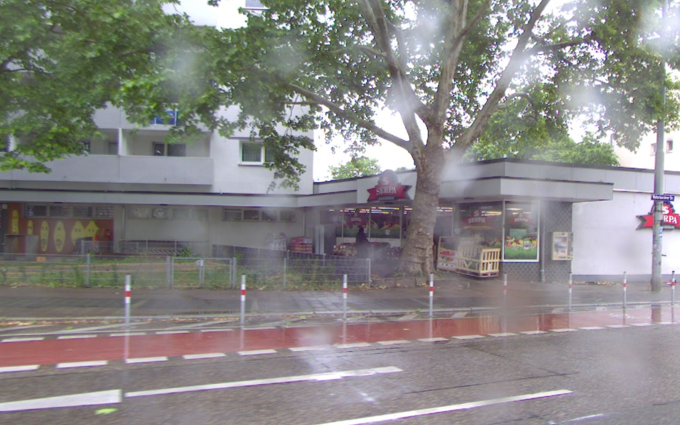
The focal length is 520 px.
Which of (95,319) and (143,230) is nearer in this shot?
(95,319)

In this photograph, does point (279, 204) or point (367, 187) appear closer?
point (367, 187)

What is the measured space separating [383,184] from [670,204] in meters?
12.0

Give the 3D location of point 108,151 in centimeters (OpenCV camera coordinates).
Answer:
(-1218, -309, 2870)

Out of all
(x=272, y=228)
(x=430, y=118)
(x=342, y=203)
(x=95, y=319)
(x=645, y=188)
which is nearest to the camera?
(x=95, y=319)

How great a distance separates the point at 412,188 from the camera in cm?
1964

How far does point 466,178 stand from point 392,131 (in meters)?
3.54

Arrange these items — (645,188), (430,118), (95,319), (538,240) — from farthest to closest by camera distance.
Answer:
1. (645,188)
2. (538,240)
3. (430,118)
4. (95,319)

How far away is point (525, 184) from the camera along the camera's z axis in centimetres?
1676

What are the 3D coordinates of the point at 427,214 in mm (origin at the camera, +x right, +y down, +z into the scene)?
(2745, 61, 16194)

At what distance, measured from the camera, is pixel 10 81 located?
683 inches

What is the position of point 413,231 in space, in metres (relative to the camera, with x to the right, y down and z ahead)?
(2.33, 0.56, 16.25)

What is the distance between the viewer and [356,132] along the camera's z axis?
25.1m

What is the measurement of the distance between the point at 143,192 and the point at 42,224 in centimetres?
636

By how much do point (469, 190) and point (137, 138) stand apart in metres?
20.4

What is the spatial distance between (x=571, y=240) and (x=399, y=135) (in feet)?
28.5

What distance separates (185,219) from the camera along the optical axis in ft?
95.2

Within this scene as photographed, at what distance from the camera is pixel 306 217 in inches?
1140

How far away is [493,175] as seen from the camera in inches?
654

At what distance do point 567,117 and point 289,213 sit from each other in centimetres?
1575

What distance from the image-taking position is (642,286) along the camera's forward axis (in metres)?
16.9

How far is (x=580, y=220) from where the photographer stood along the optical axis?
19.8 metres

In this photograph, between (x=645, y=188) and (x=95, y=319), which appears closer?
(x=95, y=319)
